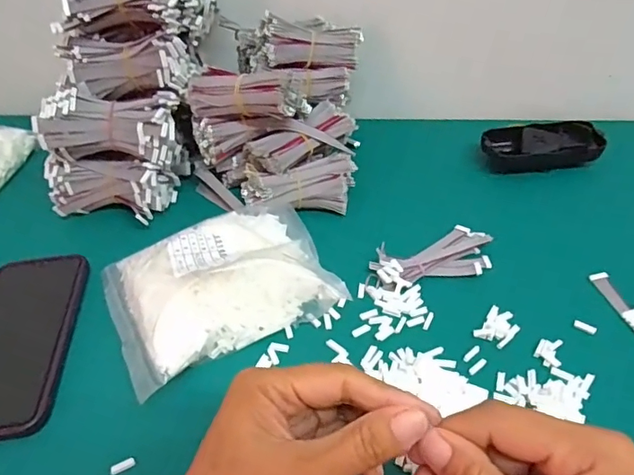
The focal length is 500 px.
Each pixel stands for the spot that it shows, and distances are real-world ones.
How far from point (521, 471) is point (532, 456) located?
2.3 cm

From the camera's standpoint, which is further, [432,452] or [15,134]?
[15,134]

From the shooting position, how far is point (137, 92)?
0.464 meters

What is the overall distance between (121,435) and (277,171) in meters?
0.249

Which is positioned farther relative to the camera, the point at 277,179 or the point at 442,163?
the point at 442,163

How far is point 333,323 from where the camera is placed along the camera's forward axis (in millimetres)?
371

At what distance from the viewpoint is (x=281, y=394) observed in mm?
214

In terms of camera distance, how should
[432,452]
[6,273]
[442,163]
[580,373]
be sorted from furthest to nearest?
[442,163] > [6,273] > [580,373] > [432,452]

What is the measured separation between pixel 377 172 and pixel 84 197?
29.7 centimetres

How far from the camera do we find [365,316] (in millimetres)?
374

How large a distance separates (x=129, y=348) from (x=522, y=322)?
0.915ft

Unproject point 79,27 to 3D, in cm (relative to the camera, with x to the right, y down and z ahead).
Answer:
(-20.6, -18.2, 43.9)

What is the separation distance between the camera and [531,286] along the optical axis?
15.18 inches

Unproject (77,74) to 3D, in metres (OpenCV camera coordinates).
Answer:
(-0.209, -0.142, 0.441)

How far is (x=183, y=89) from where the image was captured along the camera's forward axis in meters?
0.449

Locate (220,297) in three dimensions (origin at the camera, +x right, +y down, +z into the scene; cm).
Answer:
(-7.0, 4.4, 36.0)

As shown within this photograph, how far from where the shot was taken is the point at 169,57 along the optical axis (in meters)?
0.436

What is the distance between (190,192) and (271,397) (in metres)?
0.335

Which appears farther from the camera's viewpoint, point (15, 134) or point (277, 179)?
point (15, 134)

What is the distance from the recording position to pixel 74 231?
48.3cm

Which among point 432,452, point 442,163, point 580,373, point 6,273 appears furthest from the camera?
point 442,163

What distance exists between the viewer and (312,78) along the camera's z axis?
1.585 feet

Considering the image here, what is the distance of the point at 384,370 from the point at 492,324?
8.9cm
